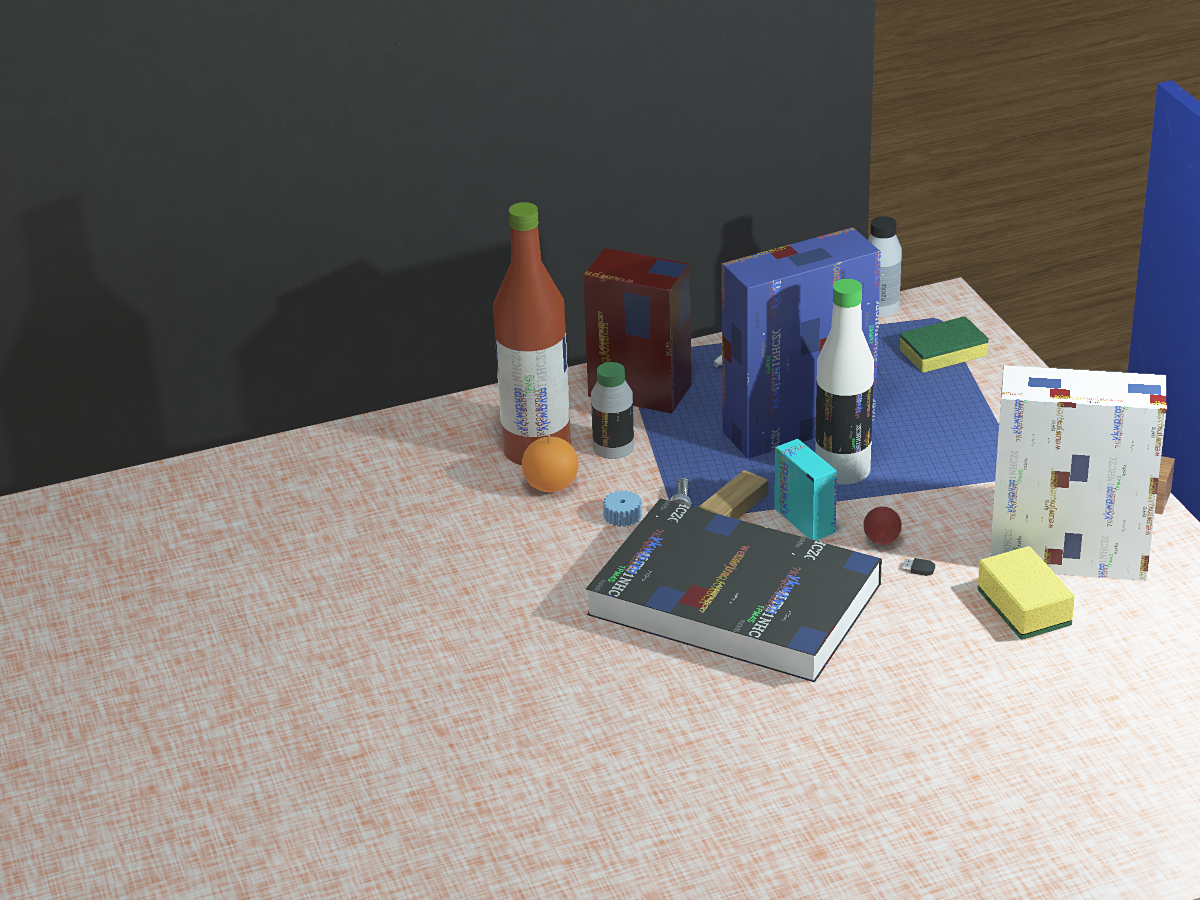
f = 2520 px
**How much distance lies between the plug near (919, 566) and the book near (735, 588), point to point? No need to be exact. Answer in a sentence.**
The book near (735, 588) lies at a distance from the plug near (919, 566) of about 20 centimeters.

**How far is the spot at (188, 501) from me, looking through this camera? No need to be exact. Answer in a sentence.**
Along the camera's viewing axis, the spot at (188, 501) is 273 centimeters out.

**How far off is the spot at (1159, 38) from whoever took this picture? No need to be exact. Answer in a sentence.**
The spot at (1159, 38) appears at a camera distance of 543 centimeters.

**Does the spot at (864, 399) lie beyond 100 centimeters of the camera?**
Yes.

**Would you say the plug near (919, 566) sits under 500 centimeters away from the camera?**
Yes.

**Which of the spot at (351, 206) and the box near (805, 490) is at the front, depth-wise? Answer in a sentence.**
Between the spot at (351, 206) and the box near (805, 490), the one more in the foreground is the box near (805, 490).

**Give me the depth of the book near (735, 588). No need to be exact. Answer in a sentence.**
The book near (735, 588) appears at a camera distance of 251 centimeters.

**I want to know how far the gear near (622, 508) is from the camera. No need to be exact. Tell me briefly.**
The gear near (622, 508) sits 266 centimeters from the camera.

